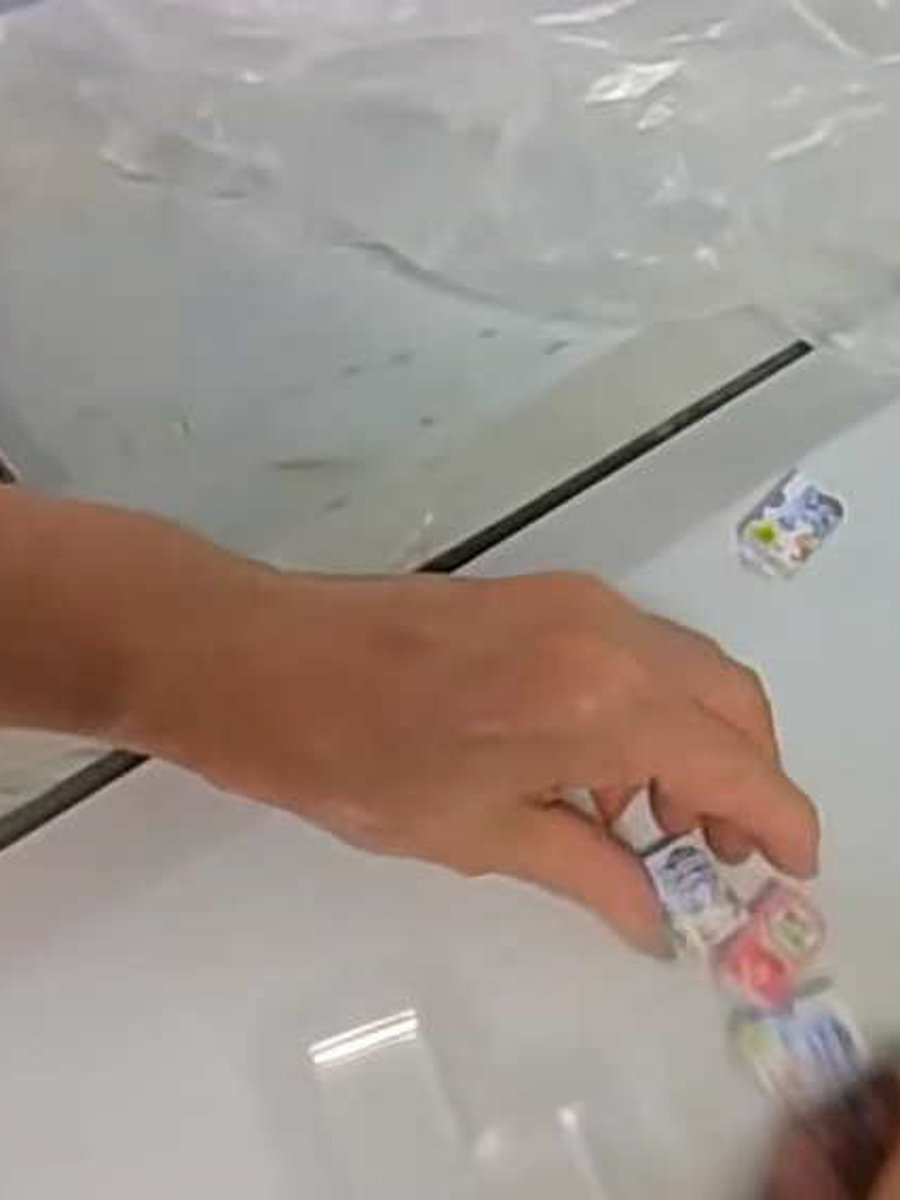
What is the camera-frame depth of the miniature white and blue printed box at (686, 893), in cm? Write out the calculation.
Edge pixels: (663, 839), (715, 945)
Physical span across the view ~ 2.8 cm
Span in pixels = sqrt((715 - 663)**2 + (945 - 839)**2) = 118 px
Focal length ~ 1530 px
Depth = focal length * physical span / span in pixels = 1530 * 2.8 / 118 = 36.3 cm
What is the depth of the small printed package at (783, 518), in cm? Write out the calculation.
Edge pixels: (824, 488), (750, 568)
Physical span across the view ~ 2.8 cm
Span in pixels = sqrt((824 - 750)**2 + (568 - 488)**2) = 109 px
Depth = focal length * physical span / span in pixels = 1530 * 2.8 / 109 = 39.3 cm
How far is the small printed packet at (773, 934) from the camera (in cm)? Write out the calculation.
Edge pixels: (807, 891), (729, 995)
Physical span across the view ~ 3.0 cm
Span in pixels = sqrt((807 - 729)**2 + (995 - 891)**2) = 130 px
Depth = focal length * physical span / span in pixels = 1530 * 3.0 / 130 = 35.3 cm
